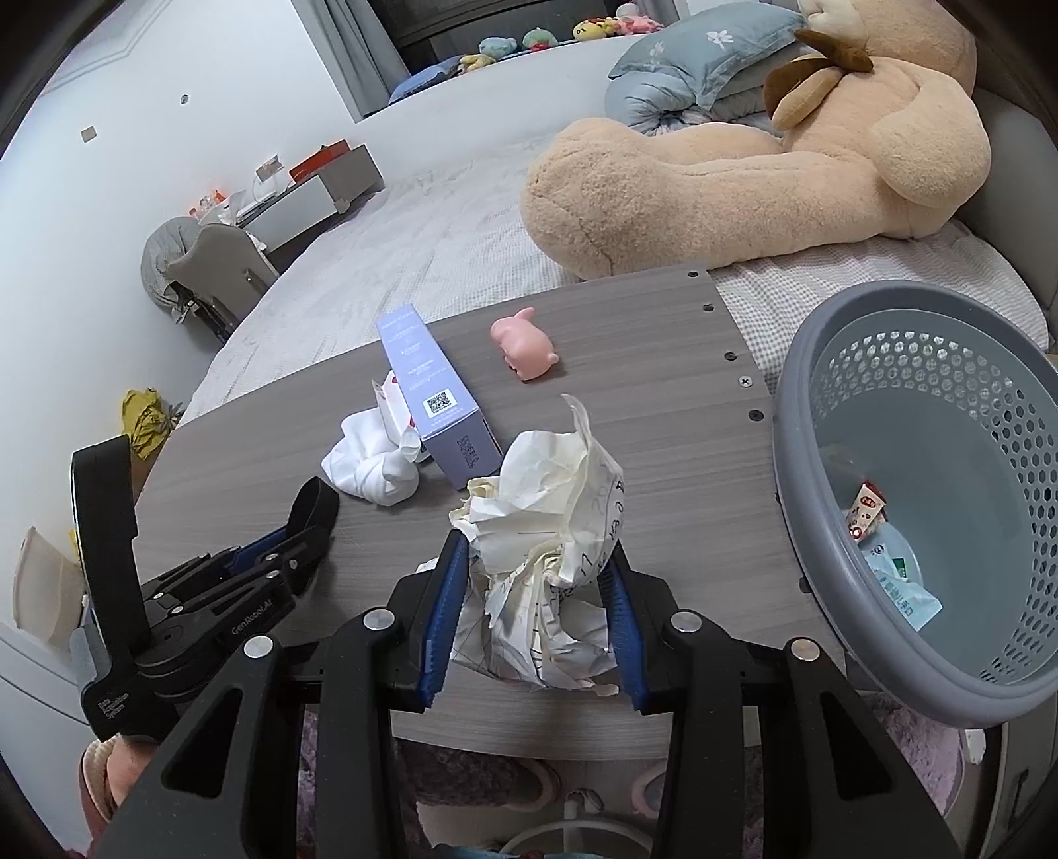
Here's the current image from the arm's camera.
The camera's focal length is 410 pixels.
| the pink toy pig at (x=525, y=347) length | 4.3 cm. |
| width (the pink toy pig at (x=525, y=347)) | 2.9 cm. |
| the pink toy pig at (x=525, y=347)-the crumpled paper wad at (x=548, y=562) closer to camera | The crumpled paper wad. |
